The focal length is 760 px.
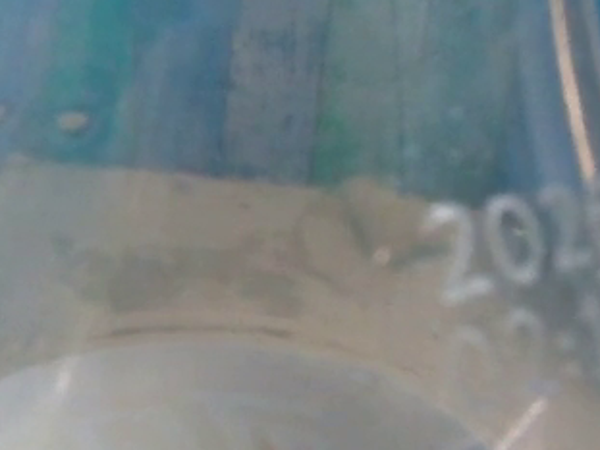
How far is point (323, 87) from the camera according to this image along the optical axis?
46.1 centimetres

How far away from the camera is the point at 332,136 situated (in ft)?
1.486

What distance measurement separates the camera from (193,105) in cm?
43.8

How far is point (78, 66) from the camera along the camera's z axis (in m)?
0.428

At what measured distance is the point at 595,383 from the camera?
1.265ft

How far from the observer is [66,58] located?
42.9 cm
